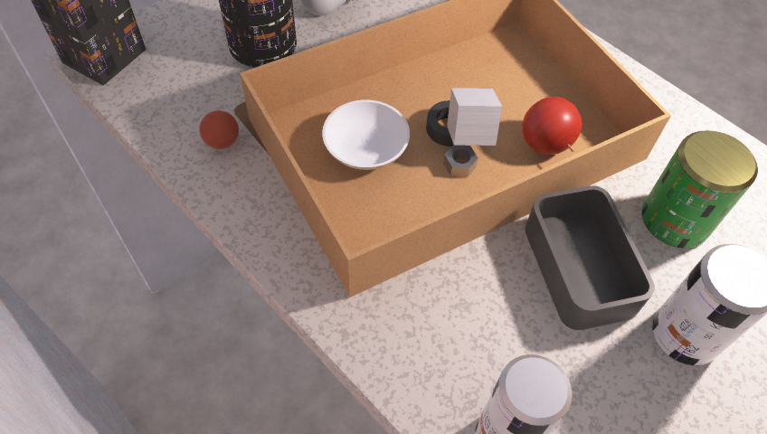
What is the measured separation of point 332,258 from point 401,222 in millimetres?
90

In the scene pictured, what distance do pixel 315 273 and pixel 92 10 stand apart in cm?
38.4

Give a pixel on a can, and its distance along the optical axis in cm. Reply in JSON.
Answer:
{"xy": [713, 305], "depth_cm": 56.4}

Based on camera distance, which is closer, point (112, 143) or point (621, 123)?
point (621, 123)

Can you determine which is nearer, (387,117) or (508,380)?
(508,380)

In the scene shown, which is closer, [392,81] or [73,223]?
[392,81]

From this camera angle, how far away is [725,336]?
0.59 meters

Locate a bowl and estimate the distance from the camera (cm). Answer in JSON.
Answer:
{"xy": [365, 134], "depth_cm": 78.4}

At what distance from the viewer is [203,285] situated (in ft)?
5.19

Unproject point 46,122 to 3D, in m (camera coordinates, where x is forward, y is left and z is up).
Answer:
(1.832, 0.900, 0.253)

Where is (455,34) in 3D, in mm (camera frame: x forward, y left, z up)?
(859, -90, 228)

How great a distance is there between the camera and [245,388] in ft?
4.77

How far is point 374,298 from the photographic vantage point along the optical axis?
67.9cm

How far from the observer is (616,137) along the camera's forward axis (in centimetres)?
70.3

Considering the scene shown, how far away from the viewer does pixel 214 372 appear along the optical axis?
1.47m

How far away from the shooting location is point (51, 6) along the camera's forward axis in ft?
2.44

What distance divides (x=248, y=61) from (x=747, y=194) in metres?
0.60

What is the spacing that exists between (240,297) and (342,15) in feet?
2.79

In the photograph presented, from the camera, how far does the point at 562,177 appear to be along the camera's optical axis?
2.319ft
